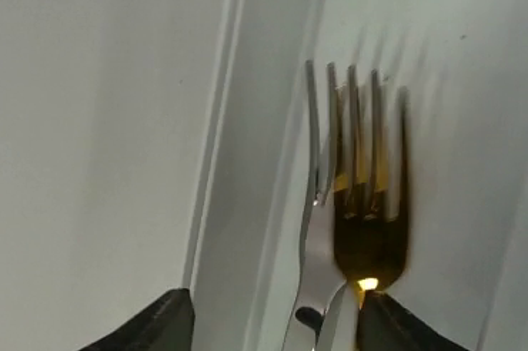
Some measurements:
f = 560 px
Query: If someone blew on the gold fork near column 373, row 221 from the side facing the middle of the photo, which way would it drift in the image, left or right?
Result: Right
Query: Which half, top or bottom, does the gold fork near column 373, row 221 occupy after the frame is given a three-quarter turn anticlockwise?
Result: Bottom
